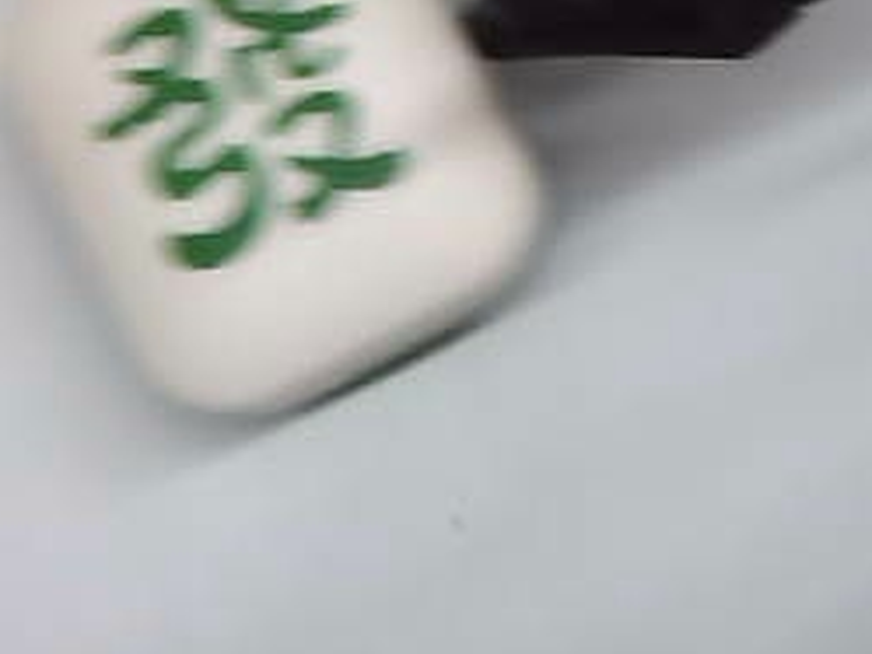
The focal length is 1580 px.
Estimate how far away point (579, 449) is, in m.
0.368
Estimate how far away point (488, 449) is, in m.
0.363
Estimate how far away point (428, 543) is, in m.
0.354
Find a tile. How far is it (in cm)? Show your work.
Position in the image: (267, 120)
Edge pixels: (77, 236), (464, 34)
Apparent size = sqrt((464 - 77)^2 + (236 - 34)^2) = 437 px
Physical size: about 8.6 cm
Distance from the camera = focal length * physical size / apparent size = 1580 * 8.6 / 437 = 31.1 cm
